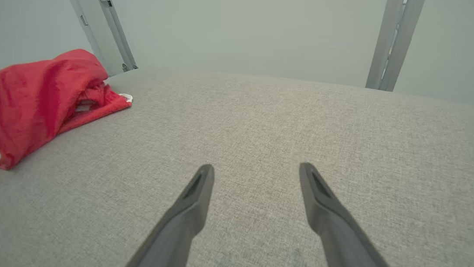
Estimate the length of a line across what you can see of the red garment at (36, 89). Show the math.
Physical size ≈ 10.3 cm
Opposite edges: (23, 63), (59, 133)
Size in pixels = sqrt((59 - 23)^2 + (133 - 63)^2) = 79 px
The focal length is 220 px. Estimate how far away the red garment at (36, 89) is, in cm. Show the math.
Depth = focal length * physical size / size in pixels = 220 * 10.3 / 79 = 28.7 cm
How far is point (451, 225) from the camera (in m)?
0.151
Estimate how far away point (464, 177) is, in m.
0.182
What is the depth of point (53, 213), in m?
0.201
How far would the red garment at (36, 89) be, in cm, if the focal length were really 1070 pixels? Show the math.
Depth = focal length * physical size / size in pixels = 1070 * 10.3 / 79 = 139.5 cm
